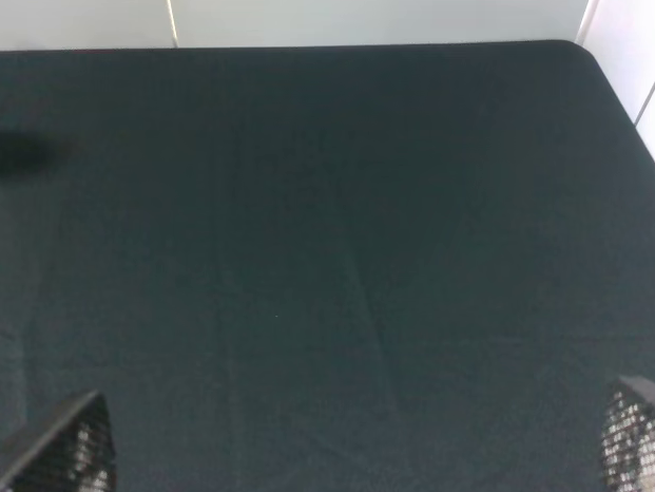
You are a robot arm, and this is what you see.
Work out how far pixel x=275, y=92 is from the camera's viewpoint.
58.1 cm
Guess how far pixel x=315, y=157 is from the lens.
52.5 cm
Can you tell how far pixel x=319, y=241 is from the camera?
46.4 cm
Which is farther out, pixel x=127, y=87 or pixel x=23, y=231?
pixel x=127, y=87
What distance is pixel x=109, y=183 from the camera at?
49.6 cm
